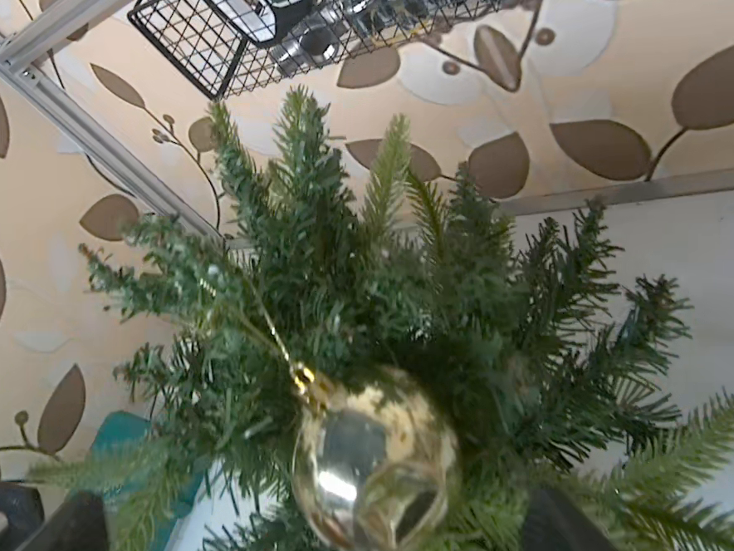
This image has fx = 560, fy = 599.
Compared with the gold ball at (372, 463), is pixel (474, 158) farther from the camera? Answer in JSON.
Answer:
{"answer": true}
Can you tell how far pixel (36, 343) is from the camera, in mm? No need to be exact. Answer in JSON.
Answer:
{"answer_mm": 750}
Where along the depth axis is pixel (139, 158), counting from the camera, in mm? No need to be exact. Answer in JSON.
Answer:
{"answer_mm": 823}
How far off is pixel (235, 173) from whoever took this picture, in mm? No need to be exact. Answer in JSON.
Answer:
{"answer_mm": 231}
Depth ordering question: pixel (620, 485) in front of pixel (58, 436) relative to the camera? Answer in JSON.
Answer:
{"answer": true}
what depth is pixel (90, 158) at
Answer in mm. No need to be exact. Answer in JSON.
Answer:
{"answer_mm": 806}
